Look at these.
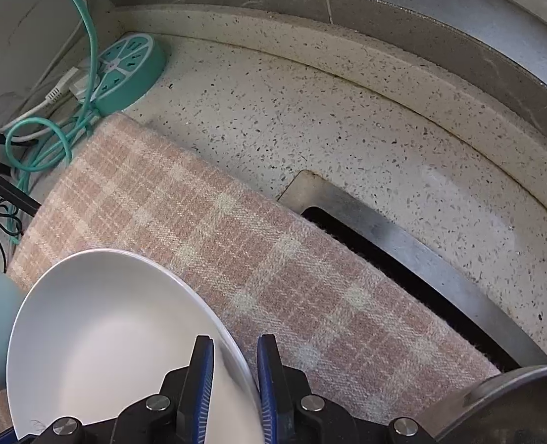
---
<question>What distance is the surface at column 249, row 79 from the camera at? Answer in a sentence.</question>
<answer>The surface at column 249, row 79 sits 26.6 centimeters from the camera.</answer>
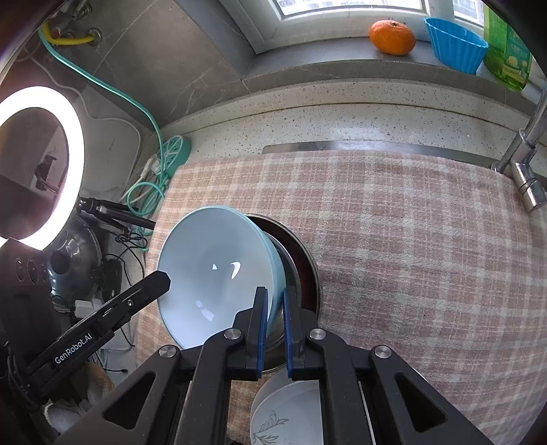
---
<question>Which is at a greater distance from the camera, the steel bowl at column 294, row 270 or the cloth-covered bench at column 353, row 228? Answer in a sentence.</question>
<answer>When the steel bowl at column 294, row 270 and the cloth-covered bench at column 353, row 228 are compared by camera distance, the farther is the cloth-covered bench.</answer>
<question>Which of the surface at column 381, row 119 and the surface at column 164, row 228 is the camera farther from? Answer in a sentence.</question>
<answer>Between the surface at column 164, row 228 and the surface at column 381, row 119, the one that lies farther from the camera is the surface at column 164, row 228.</answer>
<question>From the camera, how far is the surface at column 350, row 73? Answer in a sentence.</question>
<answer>The camera's distance to the surface at column 350, row 73 comes out to 24.7 centimeters.</answer>
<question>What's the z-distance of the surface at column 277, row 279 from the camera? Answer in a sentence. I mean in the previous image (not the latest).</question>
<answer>As far as I can tell, the surface at column 277, row 279 is 16.5 centimeters from the camera.</answer>
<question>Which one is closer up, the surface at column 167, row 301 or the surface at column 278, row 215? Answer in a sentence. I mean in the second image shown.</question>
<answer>The nearer to the camera, of the surface at column 167, row 301 and the surface at column 278, row 215, is the surface at column 167, row 301.</answer>
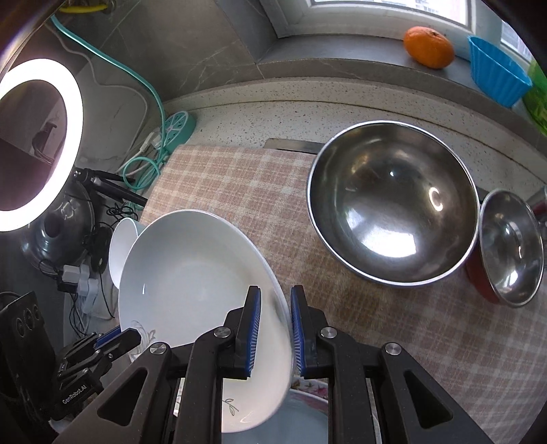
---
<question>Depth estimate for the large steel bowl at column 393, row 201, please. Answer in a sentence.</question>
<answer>Measured from the camera, the large steel bowl at column 393, row 201 is 17.3 centimeters away.</answer>
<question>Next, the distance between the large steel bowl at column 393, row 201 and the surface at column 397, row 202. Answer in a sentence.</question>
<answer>A string stretched from the large steel bowl at column 393, row 201 to the surface at column 397, row 202 would measure 0.4 centimeters.</answer>
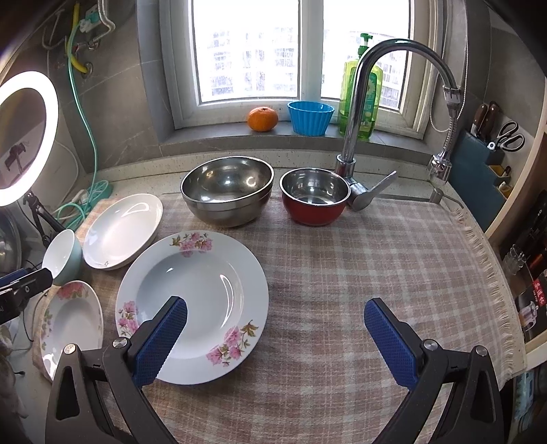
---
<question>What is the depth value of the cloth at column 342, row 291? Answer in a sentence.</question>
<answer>As far as I can tell, the cloth at column 342, row 291 is 25.7 centimeters from the camera.</answer>
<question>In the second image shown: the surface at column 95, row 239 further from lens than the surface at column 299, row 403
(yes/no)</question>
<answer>Yes</answer>
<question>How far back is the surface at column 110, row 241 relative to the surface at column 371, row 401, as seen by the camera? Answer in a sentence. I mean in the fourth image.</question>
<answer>From the viewpoint, the surface at column 110, row 241 is farther than the surface at column 371, row 401 by approximately 14.7 centimeters.</answer>
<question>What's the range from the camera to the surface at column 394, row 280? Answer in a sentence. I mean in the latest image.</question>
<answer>The range from the camera to the surface at column 394, row 280 is 26.5 centimeters.</answer>
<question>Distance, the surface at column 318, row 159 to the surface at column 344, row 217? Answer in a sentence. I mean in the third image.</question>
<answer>The surface at column 344, row 217 lies at a distance from the surface at column 318, row 159 of about 5.4 centimeters.</answer>
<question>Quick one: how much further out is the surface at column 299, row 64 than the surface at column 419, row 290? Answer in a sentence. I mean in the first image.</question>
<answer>The distance from the camera to the surface at column 299, row 64 exceeds that to the surface at column 419, row 290 by 8.6 centimeters.</answer>
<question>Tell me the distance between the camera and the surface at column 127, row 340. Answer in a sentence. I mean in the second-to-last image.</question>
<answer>The surface at column 127, row 340 appears at a camera distance of 14.3 centimeters.</answer>
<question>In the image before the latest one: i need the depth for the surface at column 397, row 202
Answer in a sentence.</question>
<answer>The surface at column 397, row 202 has a depth from the camera of 17.2 centimeters.</answer>
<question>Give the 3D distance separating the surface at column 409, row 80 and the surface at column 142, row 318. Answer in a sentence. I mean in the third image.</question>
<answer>The Euclidean distance from the surface at column 409, row 80 to the surface at column 142, row 318 measures 43.9 centimeters.</answer>
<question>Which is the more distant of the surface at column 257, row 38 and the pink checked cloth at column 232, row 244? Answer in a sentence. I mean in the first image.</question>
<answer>Comparing the surface at column 257, row 38 with the pink checked cloth at column 232, row 244, the object at greater depth is the surface at column 257, row 38.</answer>
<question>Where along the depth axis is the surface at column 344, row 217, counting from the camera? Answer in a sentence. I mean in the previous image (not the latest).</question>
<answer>In camera coordinates, the surface at column 344, row 217 has a depth of 17.4 centimeters.</answer>
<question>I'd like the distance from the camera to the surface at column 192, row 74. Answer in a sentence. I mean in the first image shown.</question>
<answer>The surface at column 192, row 74 sits 28.8 centimeters from the camera.</answer>
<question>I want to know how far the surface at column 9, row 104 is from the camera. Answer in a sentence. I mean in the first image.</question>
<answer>Measured from the camera, the surface at column 9, row 104 is 28.8 centimeters away.</answer>
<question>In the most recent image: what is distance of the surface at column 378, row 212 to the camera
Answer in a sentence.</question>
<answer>The surface at column 378, row 212 sits 35.8 centimeters from the camera.</answer>
